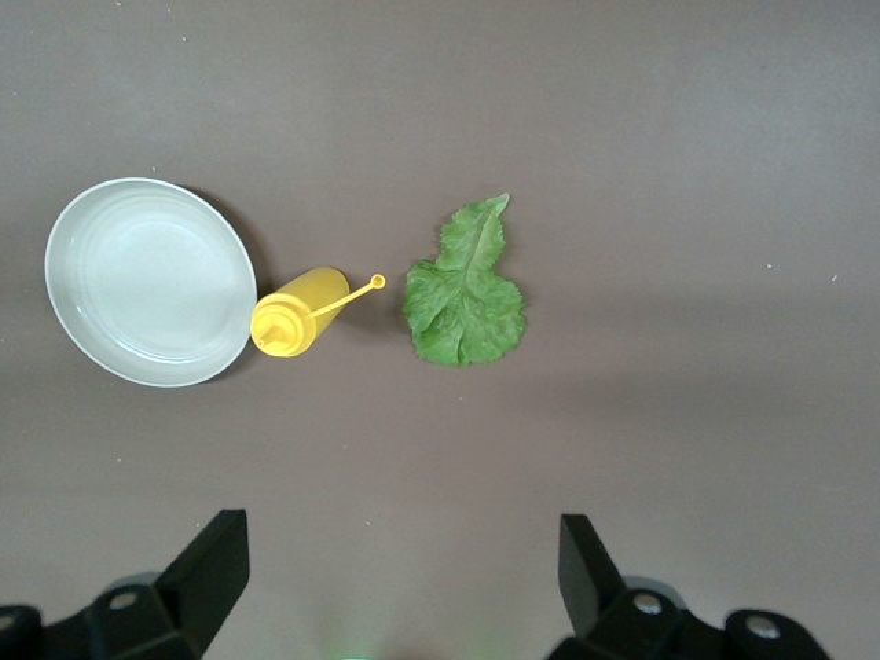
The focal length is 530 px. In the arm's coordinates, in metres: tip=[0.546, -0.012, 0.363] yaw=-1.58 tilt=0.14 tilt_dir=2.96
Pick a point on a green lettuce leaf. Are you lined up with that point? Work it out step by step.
Green lettuce leaf: at (462, 310)
Going straight down, the gripper lands at: (436, 304)
Offset right in the image ≈ 0.024 m
Offset up in the image ≈ -0.007 m
Image right, in the arm's axes = (cos(yaw), sin(yaw)) = (cos(-1.58), sin(-1.58)) = (-0.009, -1.000)
Image up, in the arm's axes = (-sin(yaw), cos(yaw)) = (1.000, -0.009)
Move = offset right × image right + offset up × image up = 0.024 × (-0.009, -1.000) + (-0.007) × (1.000, -0.009) = (-0.007, -0.024) m
Target = tip + move = (0.546, -0.012) + (-0.007, -0.024) = (0.539, -0.036) m
Length of the move = √((-0.007)² + (-0.024)²) = 0.025 m
Lined up (within 0.02 m)? 0.025 ≥ 0.02, so no
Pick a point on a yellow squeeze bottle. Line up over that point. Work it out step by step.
Yellow squeeze bottle: at (289, 319)
Going straight down, the gripper lands at: (436, 304)
Offset right in the image ≈ -0.098 m
Offset up in the image ≈ 0.017 m, ignoring height (the point only appears below the landing spot because of the viewpoint)
Image right, in the arm's axes = (cos(yaw), sin(yaw)) = (cos(-1.58), sin(-1.58)) = (-0.009, -1.000)
Image up, in the arm's axes = (-sin(yaw), cos(yaw)) = (1.000, -0.009)
Move = offset right × image right + offset up × image up = -0.098 × (-0.009, -1.000) + 0.017 × (1.000, -0.009) = (0.018, 0.098) m
Target = tip + move = (0.546, -0.012) + (0.018, 0.098) = (0.564, 0.086) m
Length of the move = √(0.018² + 0.098²) = 0.100 m
Already lined up (within 0.02 m)? 0.100 ≥ 0.02, so no
